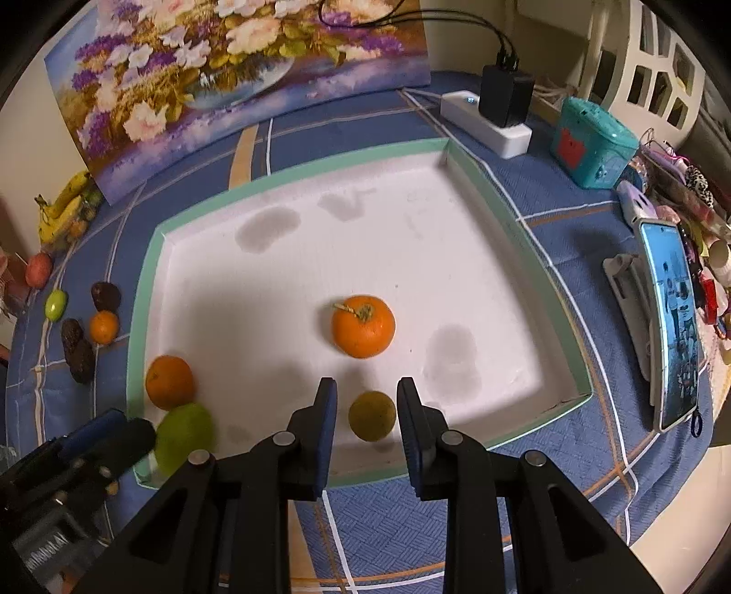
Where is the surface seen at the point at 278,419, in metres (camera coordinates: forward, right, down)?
(0.156, -0.052, 0.064)

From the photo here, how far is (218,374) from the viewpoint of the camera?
6.76 inches

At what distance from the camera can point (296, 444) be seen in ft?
0.236

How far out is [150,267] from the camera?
0.645 feet

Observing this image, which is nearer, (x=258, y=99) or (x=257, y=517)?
(x=257, y=517)

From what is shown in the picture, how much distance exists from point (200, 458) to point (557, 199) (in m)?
0.307

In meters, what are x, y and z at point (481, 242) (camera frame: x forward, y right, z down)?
(0.190, 0.086, -0.052)

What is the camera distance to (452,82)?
0.334 metres

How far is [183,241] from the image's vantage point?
23.0 cm

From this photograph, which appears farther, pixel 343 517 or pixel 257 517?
pixel 343 517

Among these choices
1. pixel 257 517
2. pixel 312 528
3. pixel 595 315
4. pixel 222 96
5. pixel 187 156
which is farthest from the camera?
pixel 187 156

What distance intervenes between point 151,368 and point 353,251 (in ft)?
0.548

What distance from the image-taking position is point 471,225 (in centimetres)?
19.8

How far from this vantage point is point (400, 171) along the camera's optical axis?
0.229 metres

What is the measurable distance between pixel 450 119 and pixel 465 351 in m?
0.285

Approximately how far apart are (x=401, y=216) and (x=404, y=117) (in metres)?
0.181

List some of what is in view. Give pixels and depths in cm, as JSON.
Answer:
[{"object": "small olive-brown fruit", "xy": [371, 415], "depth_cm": 13.1}, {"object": "white tray", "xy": [466, 220], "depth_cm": 20.0}]

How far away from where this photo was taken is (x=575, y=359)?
0.127 meters
